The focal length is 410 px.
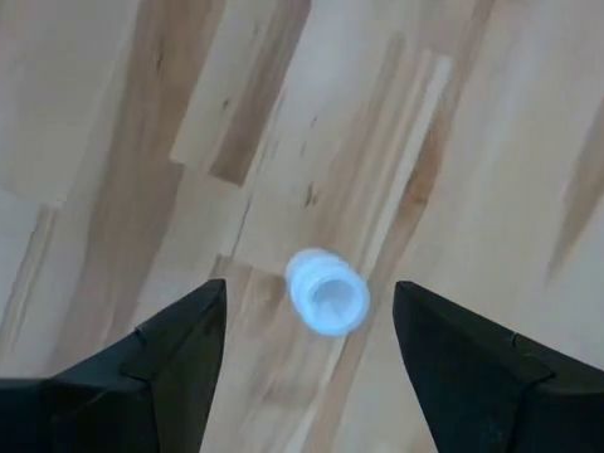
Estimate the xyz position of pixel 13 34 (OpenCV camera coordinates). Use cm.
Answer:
(-15.6, -10.4, 21.1)

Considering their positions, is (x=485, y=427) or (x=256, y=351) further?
(x=256, y=351)

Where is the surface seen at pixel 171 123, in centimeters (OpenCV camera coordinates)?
(-7.3, -5.7, 22.5)

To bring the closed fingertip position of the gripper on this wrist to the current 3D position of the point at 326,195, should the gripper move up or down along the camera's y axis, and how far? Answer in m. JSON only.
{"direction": "up", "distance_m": 0.038}

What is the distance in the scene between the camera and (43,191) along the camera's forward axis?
219 mm

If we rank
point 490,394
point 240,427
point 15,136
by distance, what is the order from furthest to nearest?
point 240,427, point 15,136, point 490,394

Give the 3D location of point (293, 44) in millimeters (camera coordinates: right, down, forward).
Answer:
(-5, -102, 230)

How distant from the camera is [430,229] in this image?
248mm

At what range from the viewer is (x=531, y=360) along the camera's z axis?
0.066 m

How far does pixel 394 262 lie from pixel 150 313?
14.7 centimetres

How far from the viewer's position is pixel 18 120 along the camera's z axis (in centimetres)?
21.4

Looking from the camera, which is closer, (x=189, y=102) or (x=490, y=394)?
(x=490, y=394)

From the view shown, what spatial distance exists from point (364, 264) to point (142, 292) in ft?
0.429

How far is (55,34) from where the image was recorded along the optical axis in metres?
0.213

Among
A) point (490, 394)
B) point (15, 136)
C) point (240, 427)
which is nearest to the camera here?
point (490, 394)

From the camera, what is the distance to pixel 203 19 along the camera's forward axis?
22.3 centimetres

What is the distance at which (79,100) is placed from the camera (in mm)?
218

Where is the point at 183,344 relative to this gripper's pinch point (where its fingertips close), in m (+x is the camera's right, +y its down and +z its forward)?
(-0.025, 0.000, -0.040)

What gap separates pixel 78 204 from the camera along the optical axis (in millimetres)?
222

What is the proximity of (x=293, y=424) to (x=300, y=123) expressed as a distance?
7.13 inches

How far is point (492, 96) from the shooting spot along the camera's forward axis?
0.810 feet

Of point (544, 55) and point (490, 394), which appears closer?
point (490, 394)

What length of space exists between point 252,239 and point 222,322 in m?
0.140

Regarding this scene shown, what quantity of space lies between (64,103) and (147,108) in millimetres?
45

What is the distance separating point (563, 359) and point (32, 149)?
25.1cm

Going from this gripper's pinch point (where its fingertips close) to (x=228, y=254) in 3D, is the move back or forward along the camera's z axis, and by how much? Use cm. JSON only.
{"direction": "forward", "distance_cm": 12.5}

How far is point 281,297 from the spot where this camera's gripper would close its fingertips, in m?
0.134
